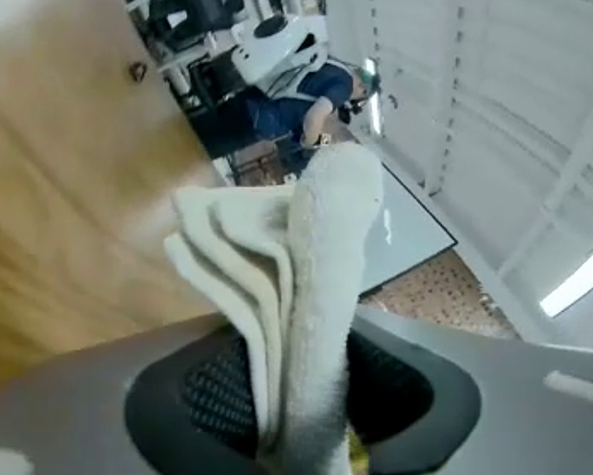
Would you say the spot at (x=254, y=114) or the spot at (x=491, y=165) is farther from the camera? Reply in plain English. The spot at (x=491, y=165) is the farther one.
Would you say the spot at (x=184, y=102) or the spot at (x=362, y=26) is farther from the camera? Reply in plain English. The spot at (x=362, y=26) is the farther one.
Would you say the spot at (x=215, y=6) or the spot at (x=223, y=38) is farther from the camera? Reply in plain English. The spot at (x=223, y=38) is the farther one.
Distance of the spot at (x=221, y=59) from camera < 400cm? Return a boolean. true
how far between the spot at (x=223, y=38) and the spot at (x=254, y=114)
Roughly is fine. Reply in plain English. About 236cm, straight-line.
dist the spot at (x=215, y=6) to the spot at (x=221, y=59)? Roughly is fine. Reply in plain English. The distance is about 80cm.
